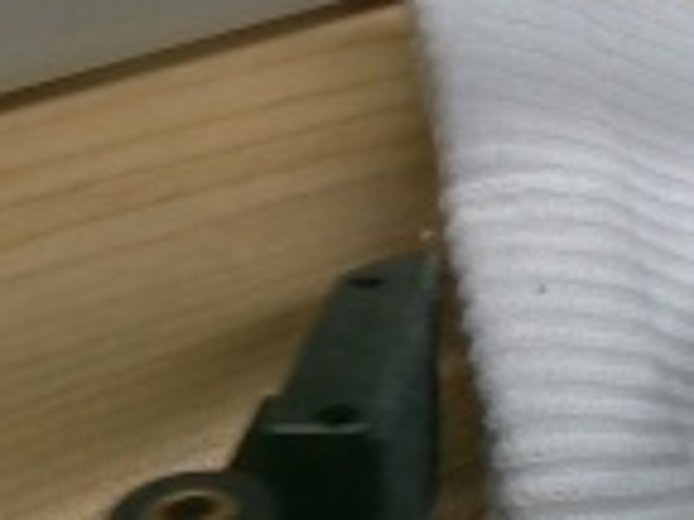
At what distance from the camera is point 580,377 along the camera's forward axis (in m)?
0.09

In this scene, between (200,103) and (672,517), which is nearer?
(672,517)

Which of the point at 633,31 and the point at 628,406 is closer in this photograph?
the point at 628,406

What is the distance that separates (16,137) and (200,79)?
0.84 inches

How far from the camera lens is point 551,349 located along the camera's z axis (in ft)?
0.30

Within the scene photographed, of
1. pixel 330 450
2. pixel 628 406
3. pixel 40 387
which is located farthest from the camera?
pixel 40 387

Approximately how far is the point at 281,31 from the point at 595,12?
40 millimetres

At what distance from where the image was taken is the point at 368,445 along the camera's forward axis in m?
0.07

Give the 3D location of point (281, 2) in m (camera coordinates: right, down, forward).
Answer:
(-0.007, -0.030, 0.124)

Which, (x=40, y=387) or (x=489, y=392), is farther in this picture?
(x=40, y=387)

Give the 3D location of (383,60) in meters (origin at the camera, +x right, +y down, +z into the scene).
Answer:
(0.005, -0.025, 0.132)

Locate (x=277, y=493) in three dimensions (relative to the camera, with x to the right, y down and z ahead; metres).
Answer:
(-0.004, 0.015, 0.068)

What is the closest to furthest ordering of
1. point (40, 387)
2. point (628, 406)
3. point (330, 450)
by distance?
point (330, 450), point (628, 406), point (40, 387)

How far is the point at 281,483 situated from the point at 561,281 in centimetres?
3.6

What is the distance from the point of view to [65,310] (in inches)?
4.57

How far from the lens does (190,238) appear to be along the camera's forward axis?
0.12 metres

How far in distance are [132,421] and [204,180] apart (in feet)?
0.10

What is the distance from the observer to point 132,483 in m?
0.11

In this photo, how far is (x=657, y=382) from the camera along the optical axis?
0.09m

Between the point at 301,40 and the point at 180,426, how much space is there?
51 millimetres

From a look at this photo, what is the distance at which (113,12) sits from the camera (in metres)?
0.12

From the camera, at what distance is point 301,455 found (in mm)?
68
